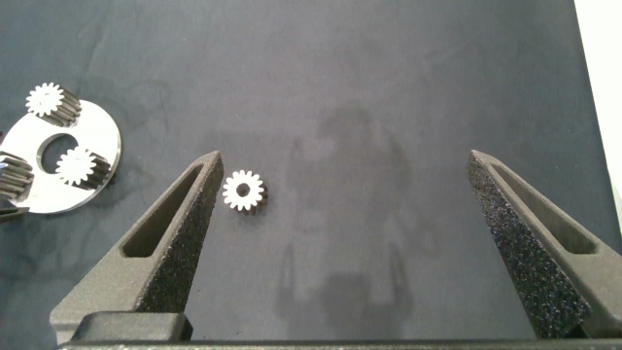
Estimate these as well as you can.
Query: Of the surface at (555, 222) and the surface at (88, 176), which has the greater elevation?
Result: surface at (555, 222)
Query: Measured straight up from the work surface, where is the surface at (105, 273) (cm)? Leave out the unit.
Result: 26.2
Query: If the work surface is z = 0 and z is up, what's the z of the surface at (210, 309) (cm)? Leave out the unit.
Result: 0.0
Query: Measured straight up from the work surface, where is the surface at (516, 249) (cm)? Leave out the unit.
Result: 23.8
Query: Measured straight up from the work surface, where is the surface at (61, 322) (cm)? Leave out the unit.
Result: 26.9
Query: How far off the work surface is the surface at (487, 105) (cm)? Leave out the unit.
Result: 0.0
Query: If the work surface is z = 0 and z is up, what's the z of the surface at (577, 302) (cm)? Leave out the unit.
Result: 25.9
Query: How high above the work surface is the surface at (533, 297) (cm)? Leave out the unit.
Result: 24.2
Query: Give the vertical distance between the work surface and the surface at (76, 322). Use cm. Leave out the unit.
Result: 26.8
